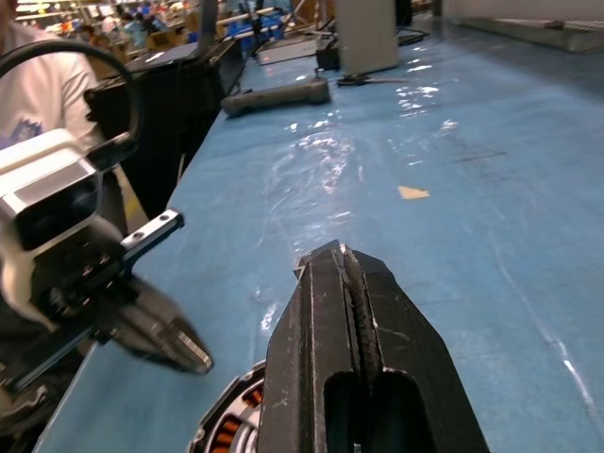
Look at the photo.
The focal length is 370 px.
Give an estimate of the distance between the spot at [529, 277] and the spot at [241, 93]. (in centimetres) Write numbers in words.
sixty-two centimetres
How far is the spot at [484, 377] from where the picture was taken? (in centimetres) Write numbers in words.
twenty centimetres
Check whether the distance from the camera to the spot at [568, 149] exceeds 23 centimetres.
yep
Compute the norm of the vector from the spot at [302, 190] to the spot at [484, 377]. (in centimetres) Write numbers in words.
twenty-seven centimetres
Please compute the straight-line distance between the spot at [568, 149] and the spot at [450, 177]. (in centimetres) Write numbers in words.
twelve centimetres
